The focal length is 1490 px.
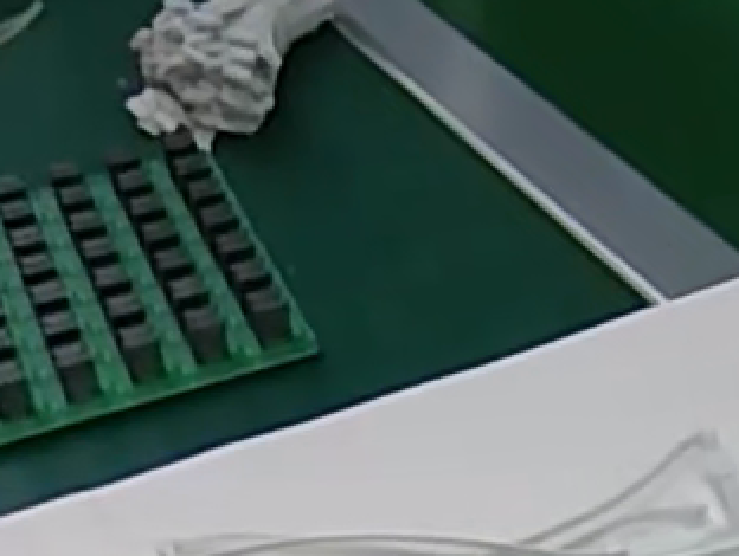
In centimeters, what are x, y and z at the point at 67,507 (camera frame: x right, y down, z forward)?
(-8.9, 6.8, 43.1)

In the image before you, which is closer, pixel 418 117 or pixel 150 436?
pixel 150 436

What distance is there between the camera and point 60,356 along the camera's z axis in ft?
1.507

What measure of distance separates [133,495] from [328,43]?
256 mm

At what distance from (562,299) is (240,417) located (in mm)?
114

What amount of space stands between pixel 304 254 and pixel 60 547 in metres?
0.152

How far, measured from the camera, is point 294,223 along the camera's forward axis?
1.755 ft

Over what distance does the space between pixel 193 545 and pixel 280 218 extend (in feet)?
0.522

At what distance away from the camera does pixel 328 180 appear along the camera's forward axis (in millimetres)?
559

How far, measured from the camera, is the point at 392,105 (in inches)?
23.53

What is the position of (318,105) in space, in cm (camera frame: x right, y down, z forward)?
(-2.1, -6.9, 60.0)

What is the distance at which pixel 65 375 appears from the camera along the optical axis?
455mm

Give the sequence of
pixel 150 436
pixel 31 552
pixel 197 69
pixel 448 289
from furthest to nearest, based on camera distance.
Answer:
pixel 197 69
pixel 448 289
pixel 150 436
pixel 31 552

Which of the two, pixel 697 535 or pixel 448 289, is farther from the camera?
pixel 448 289

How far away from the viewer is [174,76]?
0.567 meters

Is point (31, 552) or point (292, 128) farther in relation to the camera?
point (292, 128)

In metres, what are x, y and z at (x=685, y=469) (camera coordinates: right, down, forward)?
(0.090, 0.055, 0.431)

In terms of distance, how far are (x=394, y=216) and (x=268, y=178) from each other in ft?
0.175

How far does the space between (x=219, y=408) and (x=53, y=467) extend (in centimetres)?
5.5

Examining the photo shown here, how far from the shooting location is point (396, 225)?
0.536 meters

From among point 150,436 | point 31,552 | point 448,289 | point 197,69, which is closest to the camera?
point 31,552

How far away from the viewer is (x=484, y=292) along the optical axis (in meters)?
0.504

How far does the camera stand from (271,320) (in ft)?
1.558
